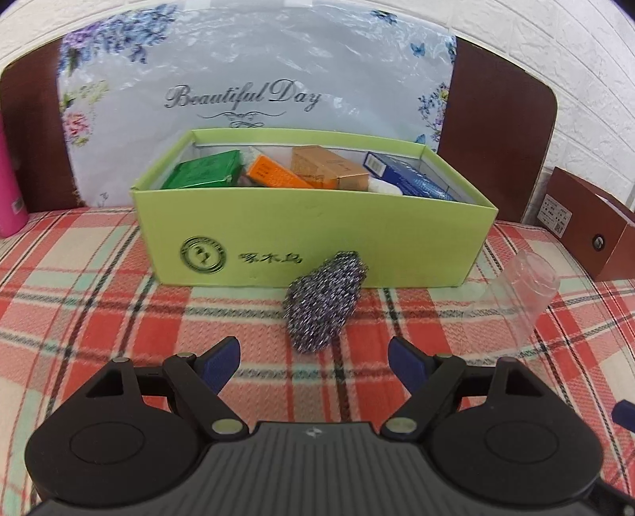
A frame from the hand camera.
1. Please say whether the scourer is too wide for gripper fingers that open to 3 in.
No.
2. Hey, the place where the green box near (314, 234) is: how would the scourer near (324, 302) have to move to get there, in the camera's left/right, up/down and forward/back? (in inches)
Left: 0.2 in; up: 1.7 in; forward: 0.6 in.
